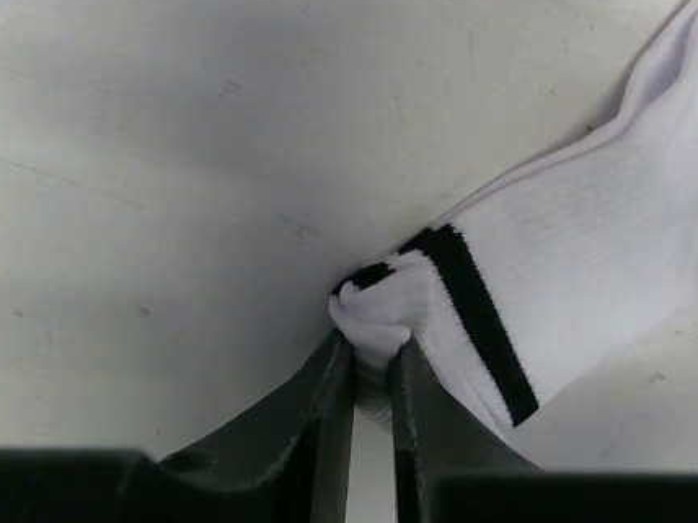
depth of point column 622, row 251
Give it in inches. 6.5
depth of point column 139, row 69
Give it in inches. 4.5
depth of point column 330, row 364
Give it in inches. 4.7
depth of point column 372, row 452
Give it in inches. 6.9
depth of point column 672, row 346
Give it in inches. 8.1
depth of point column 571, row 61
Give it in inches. 5.7
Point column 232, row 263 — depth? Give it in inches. 5.3
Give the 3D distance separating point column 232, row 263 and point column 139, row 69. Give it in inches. 1.7
